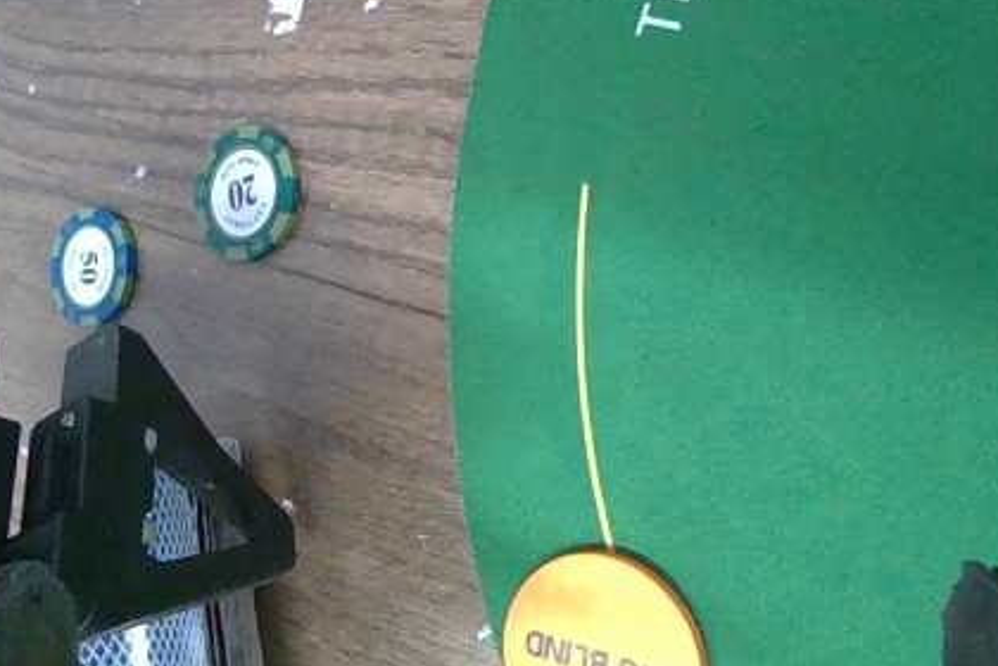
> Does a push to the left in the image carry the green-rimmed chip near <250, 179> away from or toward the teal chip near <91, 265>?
Toward
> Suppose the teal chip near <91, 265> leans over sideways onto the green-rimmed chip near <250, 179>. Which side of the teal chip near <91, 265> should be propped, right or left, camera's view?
Right
